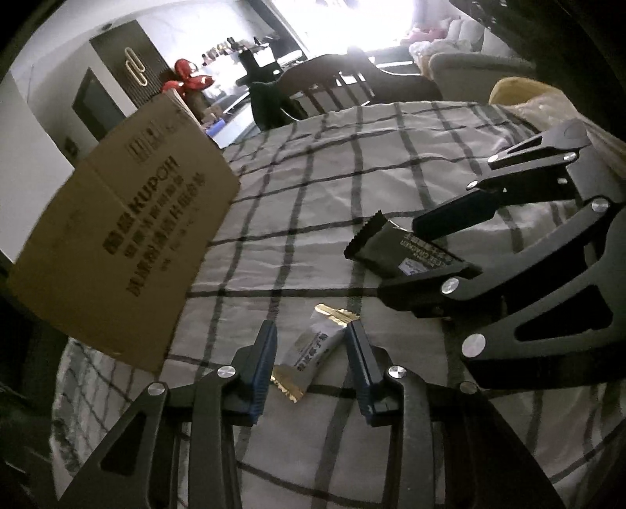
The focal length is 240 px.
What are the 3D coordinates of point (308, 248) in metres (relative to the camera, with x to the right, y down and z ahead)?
(-0.002, -0.013, 0.174)

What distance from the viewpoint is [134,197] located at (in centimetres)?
14.5

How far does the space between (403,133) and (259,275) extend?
0.659ft

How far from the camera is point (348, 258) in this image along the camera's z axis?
150 millimetres

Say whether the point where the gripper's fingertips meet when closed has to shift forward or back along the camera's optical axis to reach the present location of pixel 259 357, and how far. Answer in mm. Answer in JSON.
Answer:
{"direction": "back", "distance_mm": 42}

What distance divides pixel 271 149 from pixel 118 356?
0.299 metres

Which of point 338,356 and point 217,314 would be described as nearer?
point 338,356

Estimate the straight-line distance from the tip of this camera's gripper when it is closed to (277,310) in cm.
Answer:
3.3

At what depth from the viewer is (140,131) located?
13.9 cm

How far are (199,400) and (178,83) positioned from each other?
2853mm

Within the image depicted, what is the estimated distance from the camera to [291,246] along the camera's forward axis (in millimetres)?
182

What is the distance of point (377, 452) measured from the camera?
0.086 meters

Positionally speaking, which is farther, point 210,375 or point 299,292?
point 299,292

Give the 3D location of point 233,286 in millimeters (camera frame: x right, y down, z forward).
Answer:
(-61, 16, 183)

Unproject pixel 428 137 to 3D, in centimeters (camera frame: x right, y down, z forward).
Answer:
(11.8, -12.8, 19.4)

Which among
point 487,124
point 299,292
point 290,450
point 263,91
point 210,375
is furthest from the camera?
point 263,91

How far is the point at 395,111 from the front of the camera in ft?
0.805

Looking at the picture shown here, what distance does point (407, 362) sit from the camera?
0.106 m

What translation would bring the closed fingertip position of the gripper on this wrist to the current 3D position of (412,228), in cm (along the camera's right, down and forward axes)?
(6.3, -5.8, 0.6)

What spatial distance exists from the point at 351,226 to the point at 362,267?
38 mm

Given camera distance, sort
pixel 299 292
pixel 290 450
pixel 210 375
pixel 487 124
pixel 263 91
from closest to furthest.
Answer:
pixel 210 375 < pixel 290 450 < pixel 299 292 < pixel 487 124 < pixel 263 91

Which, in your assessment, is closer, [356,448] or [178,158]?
[356,448]

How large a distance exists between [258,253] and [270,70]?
12.528ft

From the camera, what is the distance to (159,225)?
0.169 m

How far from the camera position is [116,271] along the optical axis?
132mm

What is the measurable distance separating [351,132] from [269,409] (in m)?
0.280

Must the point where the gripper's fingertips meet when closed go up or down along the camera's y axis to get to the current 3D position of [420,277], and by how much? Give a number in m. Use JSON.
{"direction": "up", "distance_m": 0.030}
